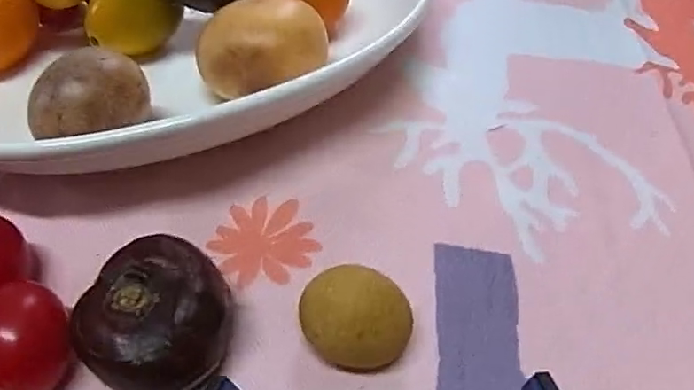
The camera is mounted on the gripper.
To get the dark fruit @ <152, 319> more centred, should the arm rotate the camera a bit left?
Yes
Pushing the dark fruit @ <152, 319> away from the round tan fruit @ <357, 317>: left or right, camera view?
Left
